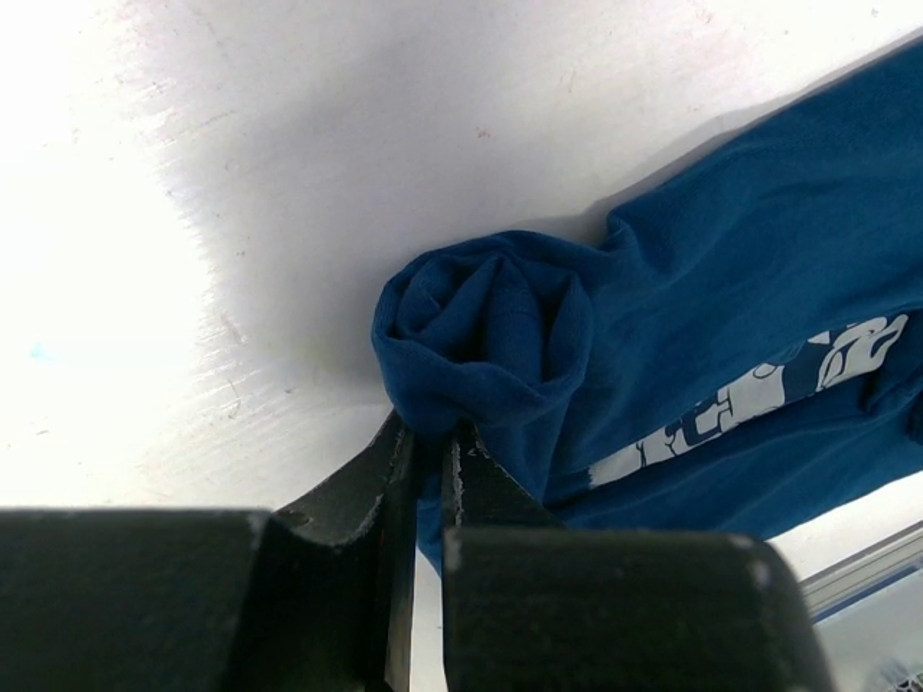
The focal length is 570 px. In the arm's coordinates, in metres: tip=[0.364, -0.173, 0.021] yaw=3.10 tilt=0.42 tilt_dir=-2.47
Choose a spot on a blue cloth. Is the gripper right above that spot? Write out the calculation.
Blue cloth: pixel (571, 349)
Where the gripper would land: (427, 394)
Gap right in the picture: about 0.033 m
Gap up in the picture: about 0.020 m
Picture right, in the arm's axes = (cos(yaw), sin(yaw)) = (cos(3.10), sin(3.10)) = (-0.999, 0.042)
Picture up, in the arm's axes = (-sin(yaw), cos(yaw)) = (-0.042, -0.999)
Move = gap right * picture right + gap up * picture up = 0.033 * (-0.999, 0.042) + 0.020 * (-0.042, -0.999) = (-0.034, -0.019) m
Goal = tip + move = (0.364, -0.173) + (-0.034, -0.019) = (0.330, -0.192) m
Length of the move = sqrt((-0.034)^2 + (-0.019)^2) = 0.039 m
Lined up (within 0.02 m)? 0.039 >= 0.02, so no
